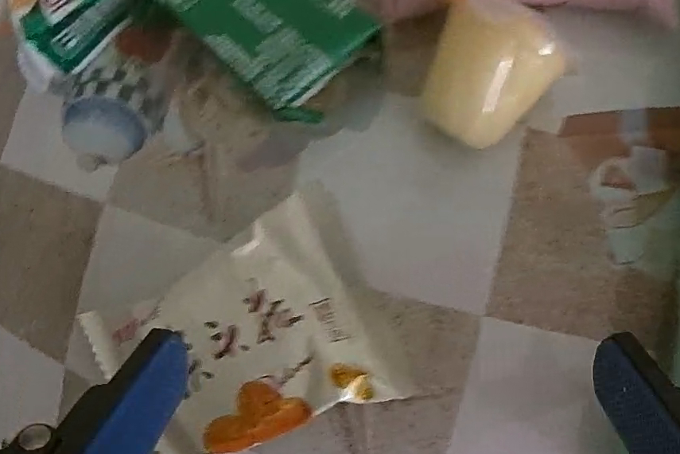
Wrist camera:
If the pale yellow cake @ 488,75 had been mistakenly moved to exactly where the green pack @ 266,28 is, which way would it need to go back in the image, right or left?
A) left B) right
B) right

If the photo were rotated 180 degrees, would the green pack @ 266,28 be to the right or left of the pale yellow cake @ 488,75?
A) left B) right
B) right

